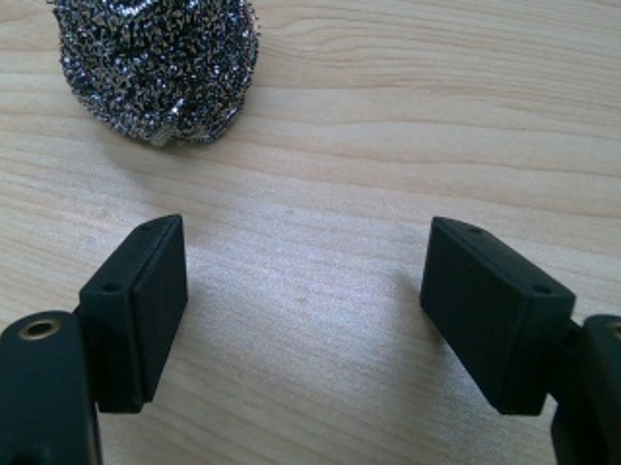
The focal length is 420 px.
Depth to the steel-wool scourer at [156, 68], please. Give it in centimeters.
roughly 9.9 cm

does the spot at [458, 276] sit further than 3.6 cm away from the lens
yep

At what distance from the camera does the spot at [12, 70] appear? Give it in centimeters.
roughly 13.9 cm

Looking from the camera, how much further away is the spot at [334, 107] than the spot at [420, 272]? Give it in centimeters.
roughly 2.6 cm

